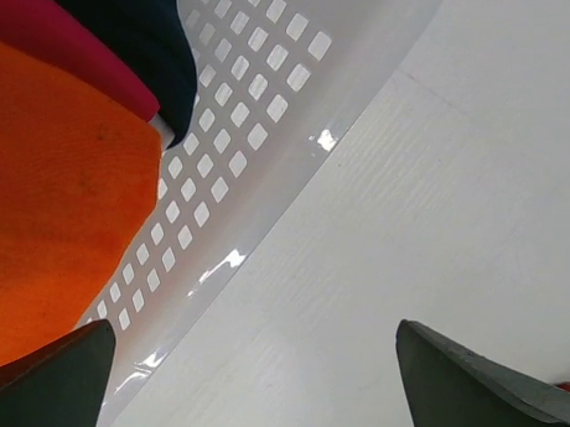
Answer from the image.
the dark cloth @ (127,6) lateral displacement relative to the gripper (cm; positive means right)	-4.1
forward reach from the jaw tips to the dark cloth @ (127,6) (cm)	8.3
